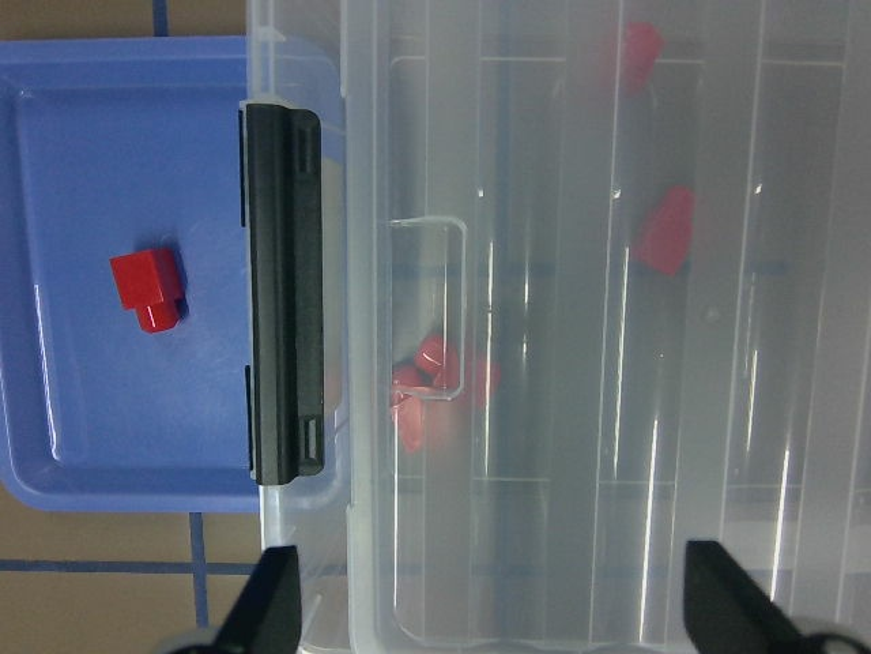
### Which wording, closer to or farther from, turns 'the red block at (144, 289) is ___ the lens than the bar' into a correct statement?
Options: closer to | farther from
farther from

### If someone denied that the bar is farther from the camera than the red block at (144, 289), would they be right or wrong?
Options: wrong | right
right

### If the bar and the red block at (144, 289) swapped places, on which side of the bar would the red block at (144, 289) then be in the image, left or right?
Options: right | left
right

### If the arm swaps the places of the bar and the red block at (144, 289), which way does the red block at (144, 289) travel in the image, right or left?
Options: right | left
right

